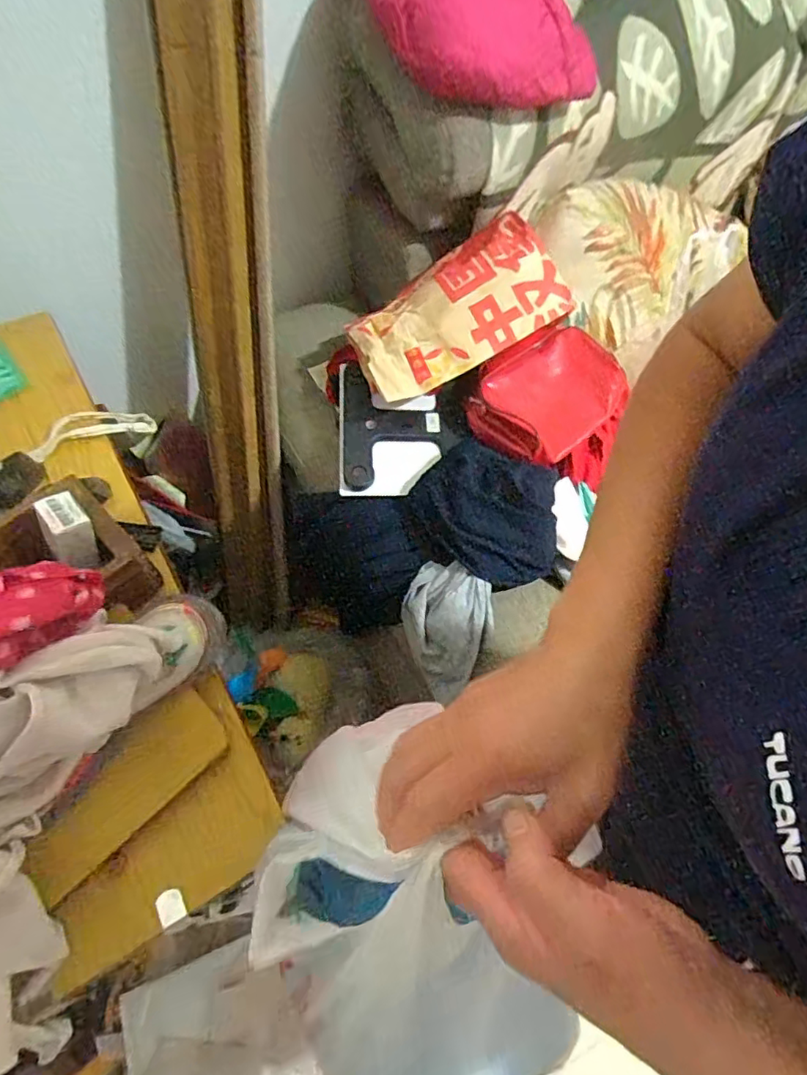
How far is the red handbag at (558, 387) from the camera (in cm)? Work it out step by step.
Edges: (482, 441), (609, 352)
True size ≈ 23.6 cm
Apparent size = √((609 − 482)² + (441 − 352)²) = 155 px
Focal length ≈ 570 px
Distance = focal length × true size / apparent size = 570 × 23.6 / 155 = 86.8 cm
